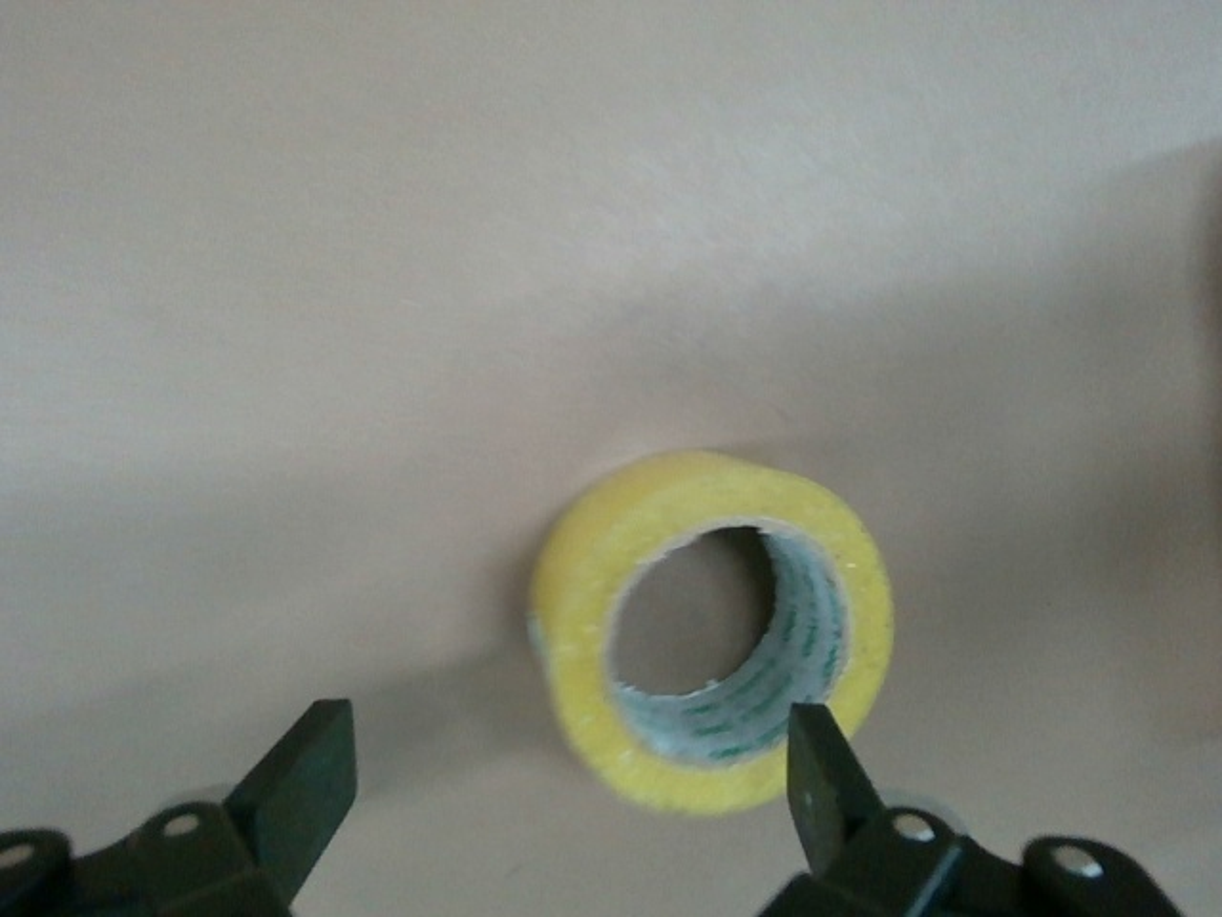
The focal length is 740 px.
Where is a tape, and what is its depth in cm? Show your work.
Position in the image: (701, 753)
Edges: (658, 455), (772, 798)
Size in the image = √((772 − 658)² + (798 − 455)²) = 361 px
Physical size ≈ 11.6 cm
Depth = focal length × physical size ÷ size in the image = 740 × 11.6 ÷ 361 = 23.8 cm
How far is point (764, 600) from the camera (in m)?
0.272
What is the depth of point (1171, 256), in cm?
29.8
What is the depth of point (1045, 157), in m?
0.278
